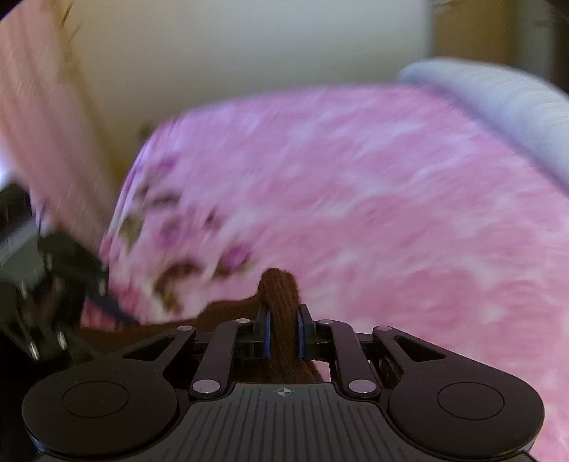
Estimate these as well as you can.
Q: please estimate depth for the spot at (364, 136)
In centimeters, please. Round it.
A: 38 centimeters
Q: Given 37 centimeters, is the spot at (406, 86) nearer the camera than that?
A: nope
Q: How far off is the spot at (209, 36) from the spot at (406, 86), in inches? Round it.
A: 43 inches
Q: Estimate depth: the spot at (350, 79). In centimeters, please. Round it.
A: 132 centimeters
